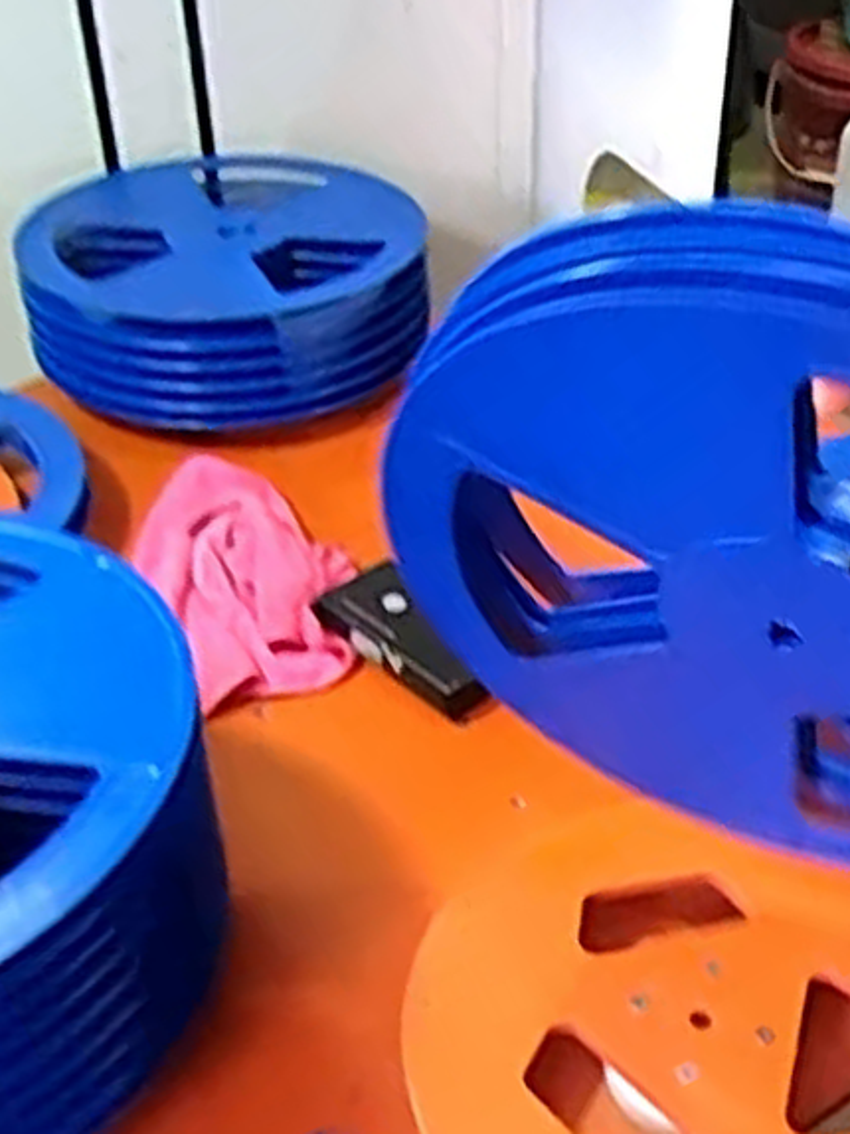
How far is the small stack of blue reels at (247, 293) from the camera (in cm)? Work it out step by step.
Endpoints: (18, 291), (428, 291)
Physical size ≈ 34.8 cm
Apparent size = 428 - 18 = 410 px
Focal length ≈ 1380 px
Depth = focal length · physical size / apparent size = 1380 · 34.8 / 410 = 117.1 cm
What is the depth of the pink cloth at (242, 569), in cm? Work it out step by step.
Endpoints: (211, 455), (211, 716)
Physical size ≈ 18.2 cm
Apparent size = 716 - 455 = 261 px
Depth = focal length · physical size / apparent size = 1380 · 18.2 / 261 = 96.2 cm
